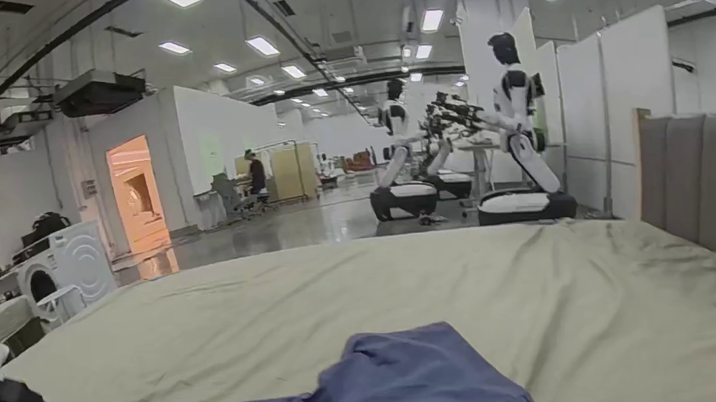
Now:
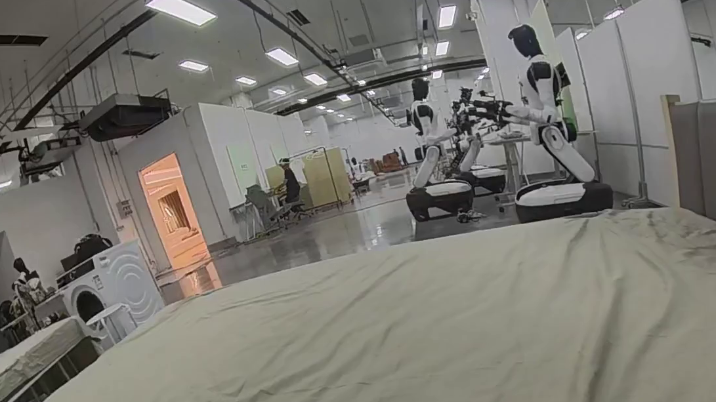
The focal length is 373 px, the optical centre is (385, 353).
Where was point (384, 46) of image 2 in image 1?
[367, 44]
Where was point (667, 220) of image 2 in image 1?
[625, 231]
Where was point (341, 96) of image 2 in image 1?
[318, 91]
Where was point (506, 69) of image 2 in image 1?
[482, 75]
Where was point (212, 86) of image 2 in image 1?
[190, 70]
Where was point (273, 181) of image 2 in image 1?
[240, 170]
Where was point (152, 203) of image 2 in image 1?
[118, 185]
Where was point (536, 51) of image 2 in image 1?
[513, 59]
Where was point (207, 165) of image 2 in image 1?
[176, 150]
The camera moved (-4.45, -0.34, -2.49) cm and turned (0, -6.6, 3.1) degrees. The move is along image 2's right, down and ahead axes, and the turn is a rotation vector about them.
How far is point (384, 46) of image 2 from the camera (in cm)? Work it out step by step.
Match in image 1: (367, 44)
Lens distortion: too large to triangulate
Depth ≈ 656.5 cm
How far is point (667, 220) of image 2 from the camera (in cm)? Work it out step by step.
Match in image 1: (625, 231)
Lens distortion: too large to triangulate
Depth ≈ 81.1 cm
